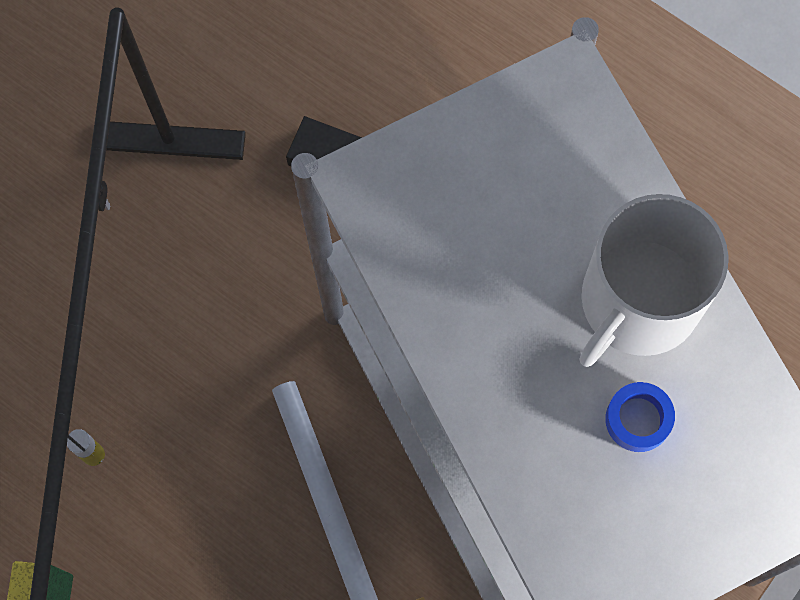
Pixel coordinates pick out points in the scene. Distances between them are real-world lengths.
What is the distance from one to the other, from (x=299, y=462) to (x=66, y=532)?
9.57 inches

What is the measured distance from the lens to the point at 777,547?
3.814 feet

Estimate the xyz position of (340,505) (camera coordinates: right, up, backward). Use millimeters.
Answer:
(-59, -203, -1607)

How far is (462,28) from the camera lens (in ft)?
5.78

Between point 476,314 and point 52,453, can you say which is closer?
point 476,314

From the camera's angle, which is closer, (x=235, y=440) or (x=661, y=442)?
(x=661, y=442)

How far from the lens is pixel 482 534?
4.542ft

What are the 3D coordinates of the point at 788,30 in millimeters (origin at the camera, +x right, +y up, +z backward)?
(618, 429, -2584)

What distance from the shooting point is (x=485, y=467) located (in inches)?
46.45

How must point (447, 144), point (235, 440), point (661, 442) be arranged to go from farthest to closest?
point (235, 440) → point (447, 144) → point (661, 442)

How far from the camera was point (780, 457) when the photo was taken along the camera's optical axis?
117.9 cm

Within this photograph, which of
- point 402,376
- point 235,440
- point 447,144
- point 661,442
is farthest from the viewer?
point 235,440

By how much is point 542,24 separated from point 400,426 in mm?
472

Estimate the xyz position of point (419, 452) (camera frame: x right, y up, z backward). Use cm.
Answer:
(2.0, -15.3, -162.4)

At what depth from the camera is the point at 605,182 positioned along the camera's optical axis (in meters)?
1.24

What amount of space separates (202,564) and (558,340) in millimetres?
565

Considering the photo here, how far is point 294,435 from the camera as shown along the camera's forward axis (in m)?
1.62

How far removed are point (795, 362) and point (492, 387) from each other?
1.881 ft

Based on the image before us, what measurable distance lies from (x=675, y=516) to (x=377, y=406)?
0.53m

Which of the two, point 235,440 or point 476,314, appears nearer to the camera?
point 476,314

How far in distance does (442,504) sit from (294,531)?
0.15 m

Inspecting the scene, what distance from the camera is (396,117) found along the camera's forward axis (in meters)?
1.74

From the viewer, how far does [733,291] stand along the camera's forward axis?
47.74 inches
